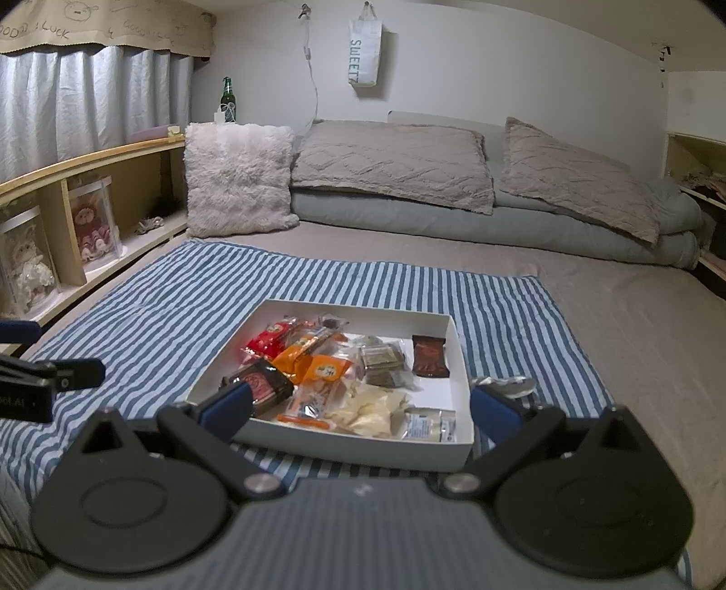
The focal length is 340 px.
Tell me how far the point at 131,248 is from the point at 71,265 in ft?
0.743

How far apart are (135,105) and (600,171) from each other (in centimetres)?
183.0

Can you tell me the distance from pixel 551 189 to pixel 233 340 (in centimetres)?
113.5

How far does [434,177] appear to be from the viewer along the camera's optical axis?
1.071 metres

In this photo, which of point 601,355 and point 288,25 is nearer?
point 601,355

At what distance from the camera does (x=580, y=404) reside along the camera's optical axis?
0.429 m

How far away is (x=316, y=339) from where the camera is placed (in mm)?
514

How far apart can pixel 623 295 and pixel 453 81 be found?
1054mm

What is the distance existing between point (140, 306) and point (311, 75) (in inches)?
47.75

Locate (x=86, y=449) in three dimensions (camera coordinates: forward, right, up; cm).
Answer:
(6.0, -6.9, -3.5)

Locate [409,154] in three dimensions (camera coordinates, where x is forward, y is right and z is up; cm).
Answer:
(109.9, 16.5, 55.1)

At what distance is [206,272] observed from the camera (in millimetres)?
729

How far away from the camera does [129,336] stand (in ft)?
1.621

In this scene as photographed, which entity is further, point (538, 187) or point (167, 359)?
point (538, 187)

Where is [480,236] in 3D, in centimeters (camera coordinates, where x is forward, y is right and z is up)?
(109.4, 40.4, 25.8)

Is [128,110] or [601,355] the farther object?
[128,110]

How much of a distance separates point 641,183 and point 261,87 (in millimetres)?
1812

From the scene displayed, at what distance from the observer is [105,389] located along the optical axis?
0.386m

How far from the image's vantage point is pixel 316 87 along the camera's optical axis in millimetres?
1240

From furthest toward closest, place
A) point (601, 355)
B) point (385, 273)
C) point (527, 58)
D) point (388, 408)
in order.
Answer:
point (527, 58) → point (385, 273) → point (601, 355) → point (388, 408)

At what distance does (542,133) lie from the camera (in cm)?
115.8

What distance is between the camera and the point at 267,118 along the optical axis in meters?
1.331

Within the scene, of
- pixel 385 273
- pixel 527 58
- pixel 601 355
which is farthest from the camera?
pixel 527 58
